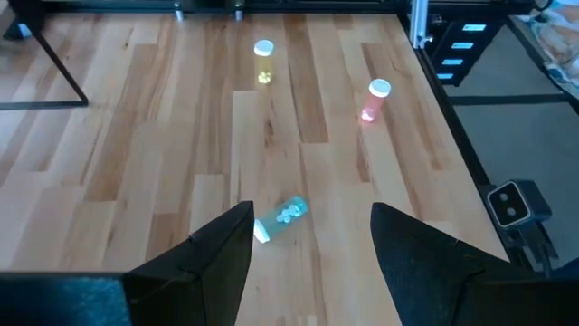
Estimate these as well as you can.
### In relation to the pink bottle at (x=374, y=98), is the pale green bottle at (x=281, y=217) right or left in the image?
left

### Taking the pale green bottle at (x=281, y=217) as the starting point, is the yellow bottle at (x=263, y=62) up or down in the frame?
up

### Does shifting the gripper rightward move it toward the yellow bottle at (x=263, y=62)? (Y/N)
N

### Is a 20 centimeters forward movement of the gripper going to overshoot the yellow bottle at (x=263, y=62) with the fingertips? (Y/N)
N

